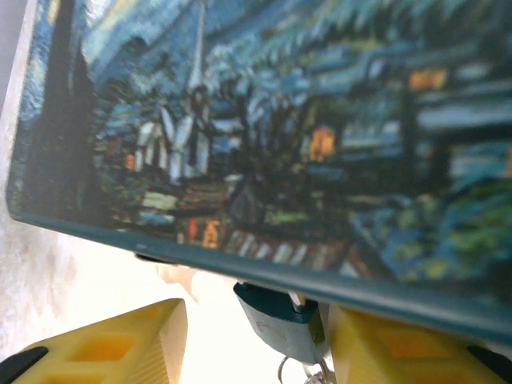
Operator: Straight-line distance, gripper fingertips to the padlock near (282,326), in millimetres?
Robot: About 12 mm.
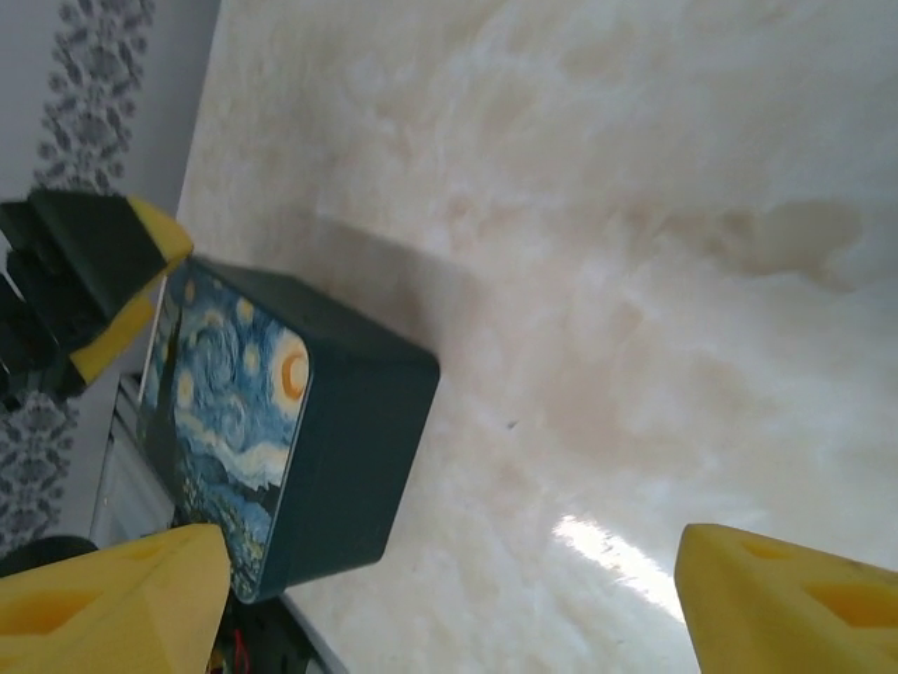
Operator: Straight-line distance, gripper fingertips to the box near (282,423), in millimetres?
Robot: About 156 mm.
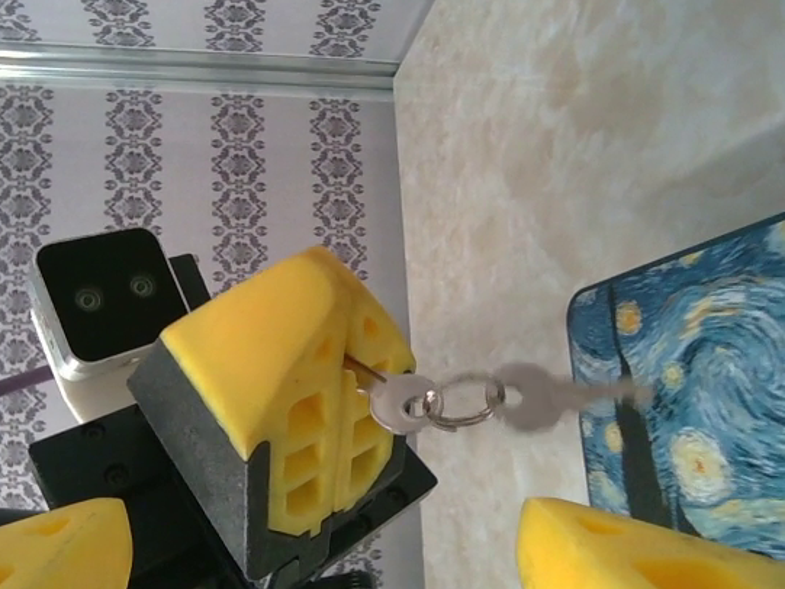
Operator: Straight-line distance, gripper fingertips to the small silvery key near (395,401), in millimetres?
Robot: About 29 mm.
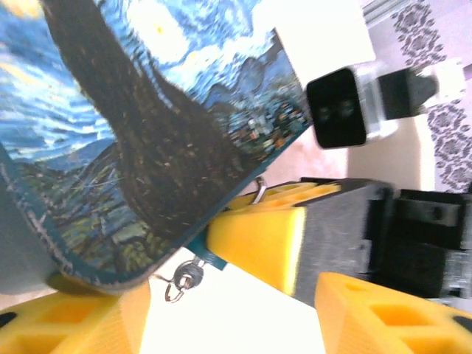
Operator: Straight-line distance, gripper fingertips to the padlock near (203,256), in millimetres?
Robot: About 28 mm.
